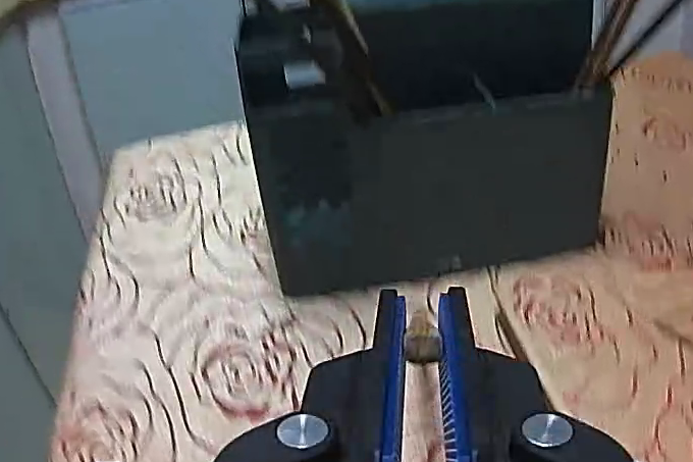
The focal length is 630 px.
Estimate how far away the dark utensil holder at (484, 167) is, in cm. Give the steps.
True size ~ 20.6 cm
Edges: (253, 158), (610, 111)
Size in pixels = sqrt((610 - 253)**2 + (158 - 111)**2) = 360 px
Depth = focal length * true size / size in pixels = 630 * 20.6 / 360 = 36.0 cm
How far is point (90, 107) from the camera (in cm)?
114.5
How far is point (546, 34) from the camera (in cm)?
37.3
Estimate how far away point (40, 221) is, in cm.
102.8
